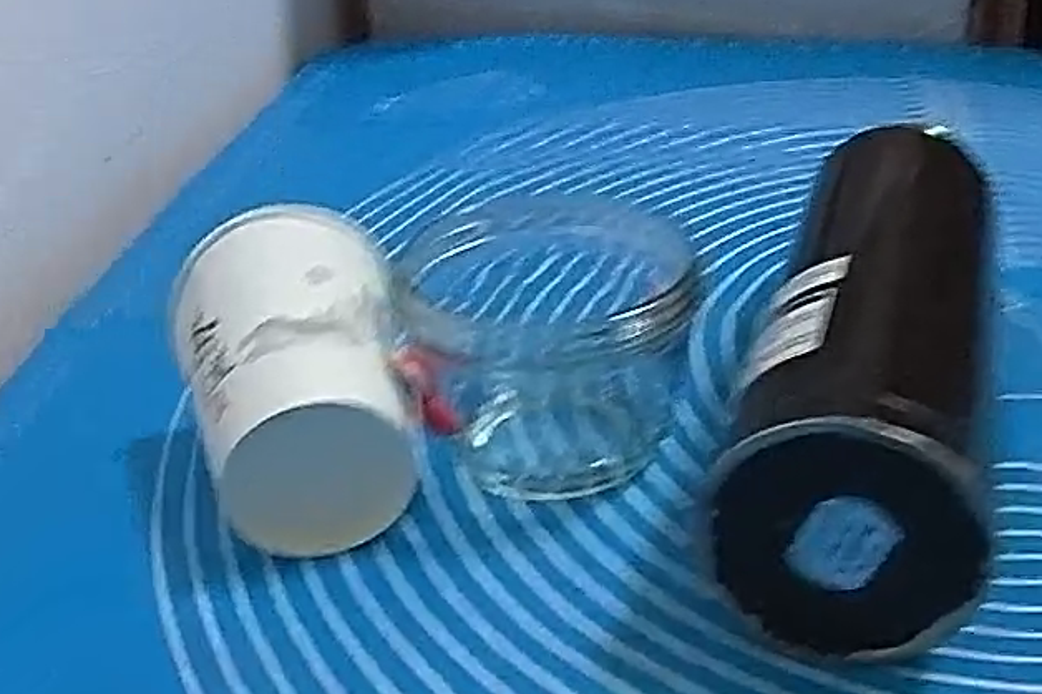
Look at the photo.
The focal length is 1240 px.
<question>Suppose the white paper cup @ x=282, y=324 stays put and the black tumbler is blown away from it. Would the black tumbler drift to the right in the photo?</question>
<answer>Yes.</answer>
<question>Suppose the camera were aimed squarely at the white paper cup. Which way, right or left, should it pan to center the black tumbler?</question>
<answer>Right.</answer>
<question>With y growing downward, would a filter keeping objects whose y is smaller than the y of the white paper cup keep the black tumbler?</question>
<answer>No.</answer>
